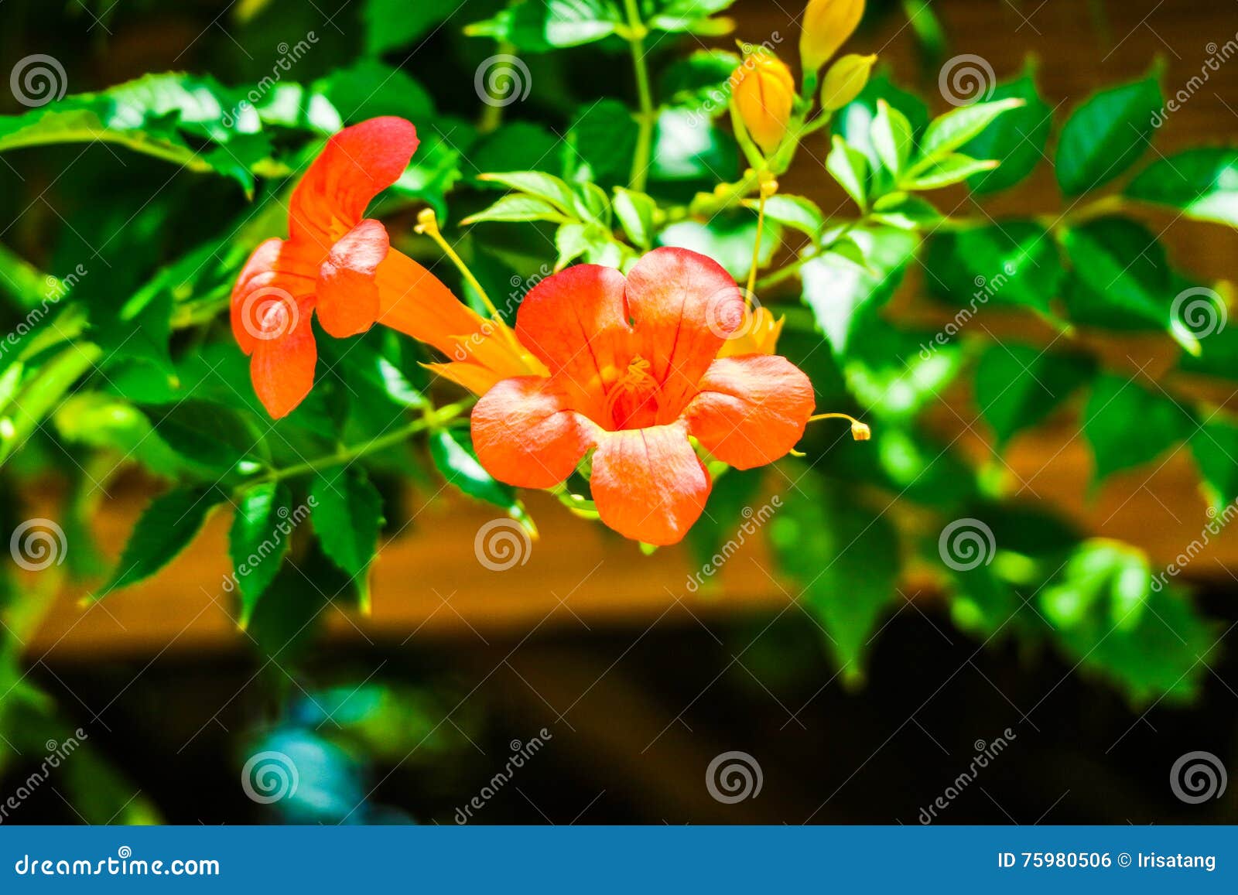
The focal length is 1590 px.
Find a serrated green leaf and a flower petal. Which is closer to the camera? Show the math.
Serrated green leaf: pixel (259, 541), depth ≈ 32.8 cm
Flower petal: pixel (681, 319), depth ≈ 27.9 cm
Comparison: 27.9 < 32.8
Closer to the camera: flower petal
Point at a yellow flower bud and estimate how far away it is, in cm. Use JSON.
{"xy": [763, 98], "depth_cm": 30.0}
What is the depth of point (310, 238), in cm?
30.2
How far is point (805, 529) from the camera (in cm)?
44.4
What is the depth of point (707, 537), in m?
0.44
